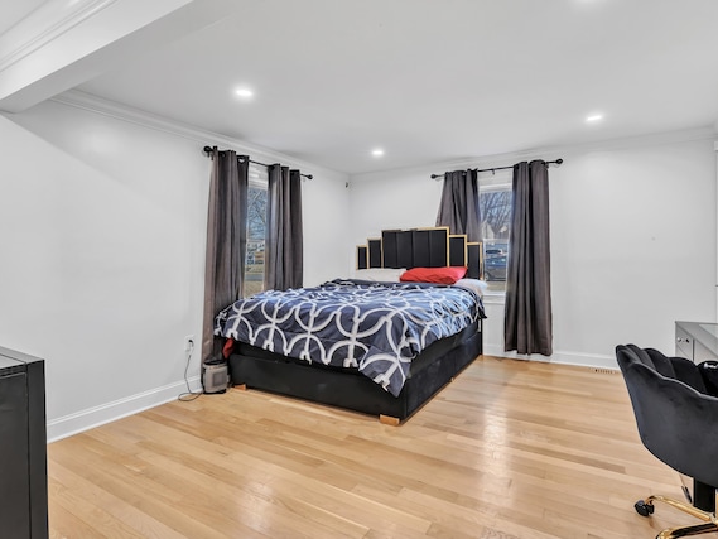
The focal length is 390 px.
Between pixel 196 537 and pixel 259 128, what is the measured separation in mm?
3202

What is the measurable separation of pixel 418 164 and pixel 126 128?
334 cm

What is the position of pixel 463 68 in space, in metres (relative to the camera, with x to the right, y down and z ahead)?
(0.68, -1.30, 2.54)

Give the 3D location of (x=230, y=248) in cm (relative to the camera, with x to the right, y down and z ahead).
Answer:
(-125, -21, 386)

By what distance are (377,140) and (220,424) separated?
3.04 meters

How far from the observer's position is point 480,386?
3716 mm

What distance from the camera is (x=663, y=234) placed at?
3980 mm

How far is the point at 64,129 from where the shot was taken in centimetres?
283

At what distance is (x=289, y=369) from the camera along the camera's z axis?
3431 mm

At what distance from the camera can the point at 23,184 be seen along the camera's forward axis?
2632mm

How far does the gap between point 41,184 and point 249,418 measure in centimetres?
219

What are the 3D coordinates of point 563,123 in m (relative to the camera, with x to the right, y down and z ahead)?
(1.88, -1.34, 3.59)

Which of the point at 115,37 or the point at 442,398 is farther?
the point at 442,398

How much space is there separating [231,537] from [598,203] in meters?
4.47

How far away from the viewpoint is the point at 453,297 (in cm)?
383

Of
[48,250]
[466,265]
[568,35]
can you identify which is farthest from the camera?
[466,265]

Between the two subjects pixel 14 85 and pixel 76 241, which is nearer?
pixel 14 85

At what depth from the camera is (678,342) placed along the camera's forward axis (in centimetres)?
220

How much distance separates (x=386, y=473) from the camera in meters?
2.25

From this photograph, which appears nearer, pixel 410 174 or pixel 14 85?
pixel 14 85

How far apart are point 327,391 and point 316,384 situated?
4.7 inches

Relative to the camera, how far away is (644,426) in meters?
1.59

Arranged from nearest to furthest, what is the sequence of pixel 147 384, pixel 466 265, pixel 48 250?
pixel 48 250
pixel 147 384
pixel 466 265
